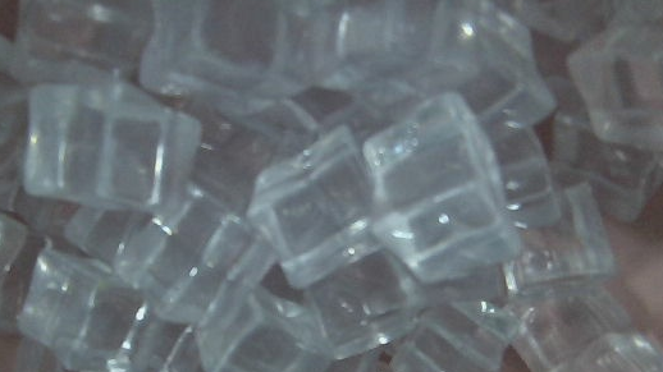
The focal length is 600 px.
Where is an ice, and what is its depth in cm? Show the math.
Pixel: (108, 147)
Edges: (107, 207), (117, 82)
Span in the image = √((117 - 107)² + (207 - 82)²) = 125 px
Actual span ≈ 2.3 cm
Distance = focal length × actual span / span in the image = 600 × 2.3 / 125 = 11.0 cm
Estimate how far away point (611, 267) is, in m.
0.13
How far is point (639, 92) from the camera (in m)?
0.11
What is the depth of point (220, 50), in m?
0.10
